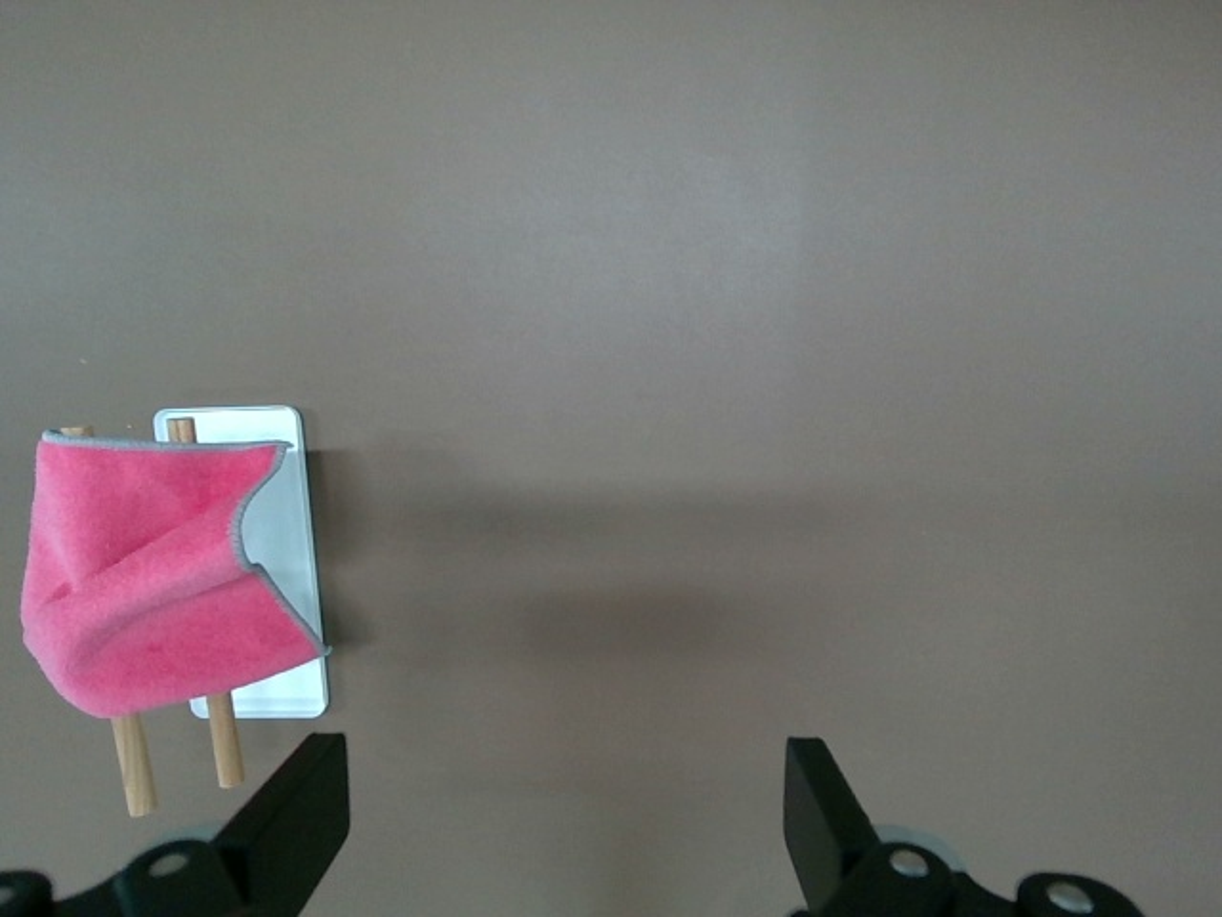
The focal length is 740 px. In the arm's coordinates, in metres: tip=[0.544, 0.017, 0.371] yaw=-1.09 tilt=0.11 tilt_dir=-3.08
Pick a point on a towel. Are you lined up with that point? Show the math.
Towel: at (149, 610)
Going straight down, the gripper lands at: (625, 455)
Offset right in the image: about -0.274 m
Offset up in the image: about -0.065 m
Image right, in the arm's axes = (cos(yaw), sin(yaw)) = (cos(-1.09), sin(-1.09)) = (0.462, -0.887)
Image up, in the arm's axes = (-sin(yaw), cos(yaw)) = (0.887, 0.462)
Move = offset right * image right + offset up * image up = -0.274 * (0.462, -0.887) + (-0.065) * (0.887, 0.462) = (-0.184, 0.213) m
New position = tip + move = (0.544, 0.017) + (-0.184, 0.213) = (0.360, 0.230) m
Distance to move = sqrt((-0.184)^2 + 0.213^2) = 0.281 m
Lined up (within 0.02 m)? 0.281 >= 0.02, so no
